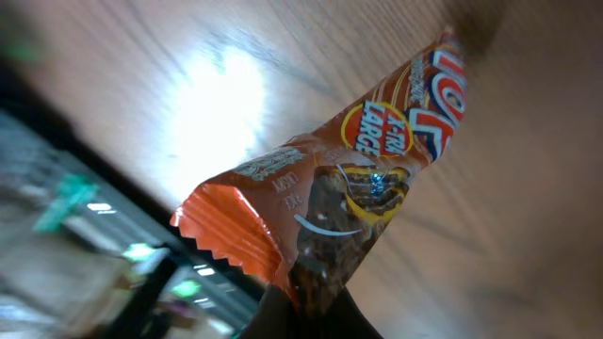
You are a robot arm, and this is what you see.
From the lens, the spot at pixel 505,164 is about 9.5 inches away.
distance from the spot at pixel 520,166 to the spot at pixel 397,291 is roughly 6.5 inches
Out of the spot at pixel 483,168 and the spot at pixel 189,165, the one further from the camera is the spot at pixel 189,165.
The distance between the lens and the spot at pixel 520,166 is 9.4 inches.
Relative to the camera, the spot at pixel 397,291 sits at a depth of 12.4 inches.
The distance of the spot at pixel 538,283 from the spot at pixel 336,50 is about 11.3 inches.
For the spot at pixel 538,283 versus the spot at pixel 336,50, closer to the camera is the spot at pixel 336,50.
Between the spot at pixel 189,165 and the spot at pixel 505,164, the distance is 10.5 inches.
